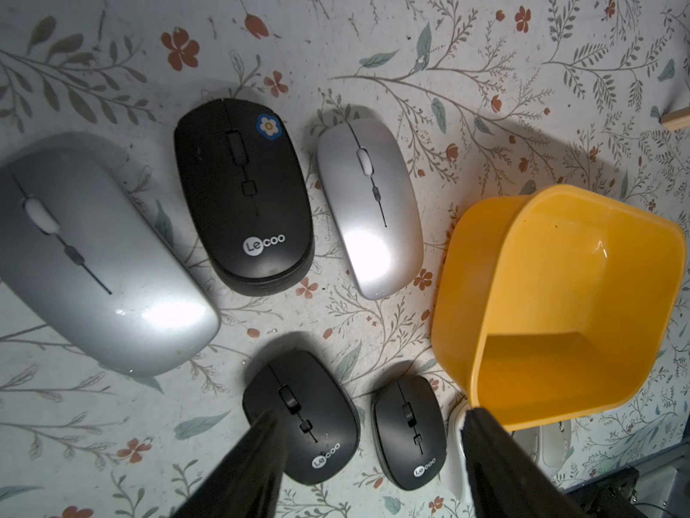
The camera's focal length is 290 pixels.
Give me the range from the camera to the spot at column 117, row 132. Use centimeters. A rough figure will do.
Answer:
15 cm.
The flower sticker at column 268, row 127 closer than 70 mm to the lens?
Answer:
No.
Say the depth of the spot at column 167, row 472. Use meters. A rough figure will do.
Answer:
0.19 m.
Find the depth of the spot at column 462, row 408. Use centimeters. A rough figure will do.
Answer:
25 cm.
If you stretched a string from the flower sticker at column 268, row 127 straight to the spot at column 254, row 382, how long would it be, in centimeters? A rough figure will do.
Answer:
14 cm.
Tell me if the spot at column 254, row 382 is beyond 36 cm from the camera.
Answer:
No.
